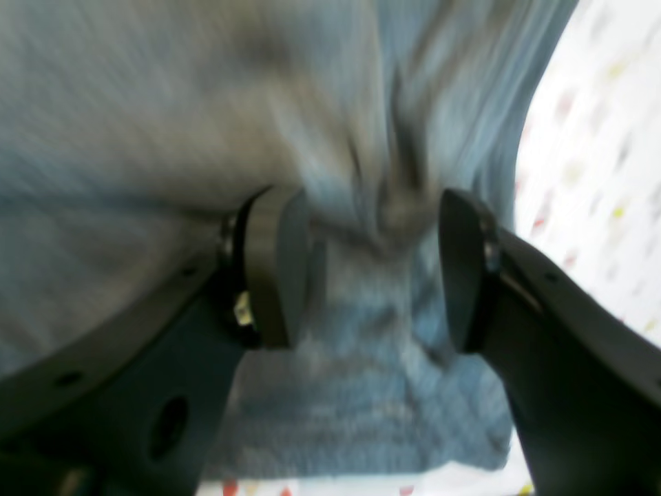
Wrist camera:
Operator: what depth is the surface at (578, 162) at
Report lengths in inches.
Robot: 7.4 in
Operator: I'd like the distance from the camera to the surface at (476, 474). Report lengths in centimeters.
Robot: 19.6 cm
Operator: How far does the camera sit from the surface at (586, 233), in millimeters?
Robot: 192 mm
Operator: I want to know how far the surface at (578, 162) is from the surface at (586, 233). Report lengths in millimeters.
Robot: 39 mm
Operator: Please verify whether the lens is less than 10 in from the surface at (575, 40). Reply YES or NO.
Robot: YES
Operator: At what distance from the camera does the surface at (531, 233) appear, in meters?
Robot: 0.192 m
